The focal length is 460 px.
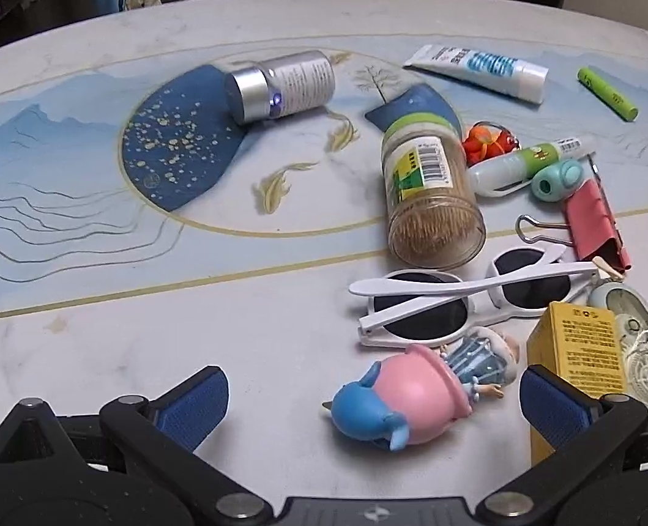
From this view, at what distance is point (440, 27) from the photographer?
0.47 meters

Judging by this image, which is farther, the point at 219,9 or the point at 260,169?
the point at 219,9

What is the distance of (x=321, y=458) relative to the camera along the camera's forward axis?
16.5 centimetres

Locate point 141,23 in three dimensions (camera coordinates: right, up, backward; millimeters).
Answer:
(-230, 288, -473)

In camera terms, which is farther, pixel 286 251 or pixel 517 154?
pixel 517 154

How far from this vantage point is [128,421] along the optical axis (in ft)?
0.29

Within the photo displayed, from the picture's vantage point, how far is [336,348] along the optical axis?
0.647 feet

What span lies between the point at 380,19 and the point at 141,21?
29.1 cm

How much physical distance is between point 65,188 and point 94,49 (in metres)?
0.26

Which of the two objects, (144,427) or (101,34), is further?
(101,34)

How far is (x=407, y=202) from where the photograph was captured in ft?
0.67

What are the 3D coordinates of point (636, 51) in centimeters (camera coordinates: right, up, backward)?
(46.7, 32.9, -52.5)

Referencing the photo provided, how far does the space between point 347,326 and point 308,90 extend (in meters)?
0.17

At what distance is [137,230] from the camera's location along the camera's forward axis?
243mm

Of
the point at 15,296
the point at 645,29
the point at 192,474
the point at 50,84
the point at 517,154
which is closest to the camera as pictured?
the point at 192,474

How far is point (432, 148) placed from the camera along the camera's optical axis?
8.64 inches

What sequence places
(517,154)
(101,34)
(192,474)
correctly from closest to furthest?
(192,474)
(517,154)
(101,34)

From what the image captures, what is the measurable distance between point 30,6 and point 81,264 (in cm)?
469.0

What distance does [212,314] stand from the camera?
20.8cm

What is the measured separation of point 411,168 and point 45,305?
0.20 meters

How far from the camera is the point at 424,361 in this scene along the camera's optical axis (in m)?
0.16

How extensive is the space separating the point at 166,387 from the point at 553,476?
16.0 cm

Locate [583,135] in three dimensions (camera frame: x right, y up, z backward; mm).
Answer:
(212, 107, -326)
